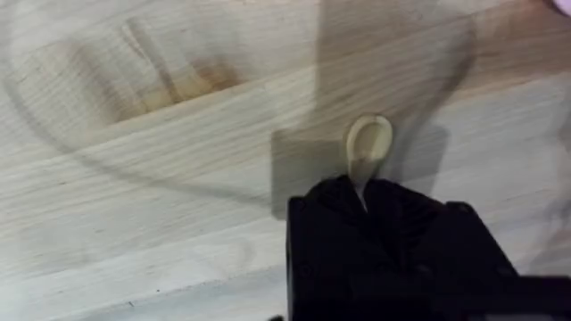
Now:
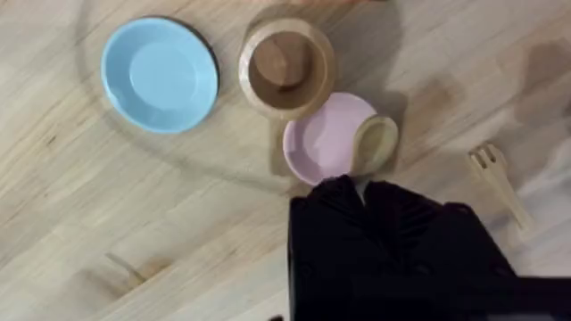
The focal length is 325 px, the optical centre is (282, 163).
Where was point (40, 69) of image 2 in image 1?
out of view
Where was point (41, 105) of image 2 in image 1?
out of view
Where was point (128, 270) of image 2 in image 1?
[157, 68]
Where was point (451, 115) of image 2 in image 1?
out of view
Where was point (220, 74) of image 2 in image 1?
out of view
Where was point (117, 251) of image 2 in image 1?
[152, 18]
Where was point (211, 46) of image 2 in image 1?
out of view
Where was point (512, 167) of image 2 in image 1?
out of view
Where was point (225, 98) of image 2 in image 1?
out of view
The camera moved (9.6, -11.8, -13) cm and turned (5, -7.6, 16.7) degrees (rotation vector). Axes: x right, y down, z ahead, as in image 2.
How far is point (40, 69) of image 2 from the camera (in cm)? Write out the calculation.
Same point in image 1: out of view, so can't triangulate
Depth by eye ~ 23.2 cm
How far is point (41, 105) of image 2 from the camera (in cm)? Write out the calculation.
Same point in image 1: out of view, so can't triangulate
Depth by eye ~ 24.2 cm
